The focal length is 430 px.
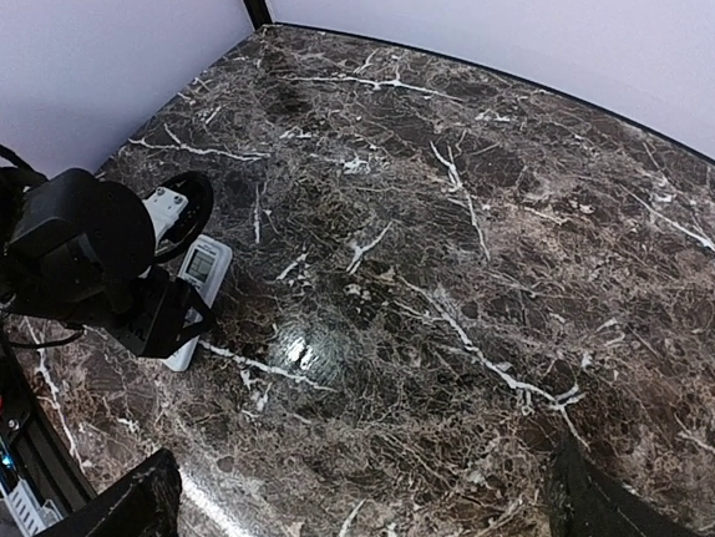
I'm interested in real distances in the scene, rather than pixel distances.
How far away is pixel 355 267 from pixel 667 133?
1.461ft

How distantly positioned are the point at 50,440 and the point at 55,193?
359 mm

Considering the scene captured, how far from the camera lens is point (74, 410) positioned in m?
0.386

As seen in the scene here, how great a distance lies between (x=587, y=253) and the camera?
376mm

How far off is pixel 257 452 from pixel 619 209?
0.431 m

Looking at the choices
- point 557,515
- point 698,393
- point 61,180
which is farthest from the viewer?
point 698,393

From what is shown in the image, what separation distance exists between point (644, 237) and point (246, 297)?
41.6 centimetres

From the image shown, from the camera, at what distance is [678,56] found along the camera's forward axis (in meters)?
0.357

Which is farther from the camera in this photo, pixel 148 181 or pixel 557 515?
pixel 148 181

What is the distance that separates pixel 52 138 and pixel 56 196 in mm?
514

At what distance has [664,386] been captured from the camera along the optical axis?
11.76 inches

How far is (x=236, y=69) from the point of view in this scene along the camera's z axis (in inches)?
25.63

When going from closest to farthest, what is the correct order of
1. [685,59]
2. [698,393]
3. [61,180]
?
[61,180], [698,393], [685,59]

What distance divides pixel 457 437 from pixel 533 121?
1.241 ft

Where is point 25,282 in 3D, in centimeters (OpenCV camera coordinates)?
(-19.8, 0.9, 20.1)

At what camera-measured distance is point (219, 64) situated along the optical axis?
67.4 cm

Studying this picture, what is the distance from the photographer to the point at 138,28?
57.2cm

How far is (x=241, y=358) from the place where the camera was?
38.8 centimetres

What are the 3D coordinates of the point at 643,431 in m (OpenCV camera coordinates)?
(0.240, 0.138, 0.285)

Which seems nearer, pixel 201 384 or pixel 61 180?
pixel 61 180

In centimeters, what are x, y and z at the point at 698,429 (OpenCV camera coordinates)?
(29.7, 14.2, 27.2)

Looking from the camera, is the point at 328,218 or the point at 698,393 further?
the point at 328,218

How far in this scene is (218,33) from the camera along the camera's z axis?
710 mm
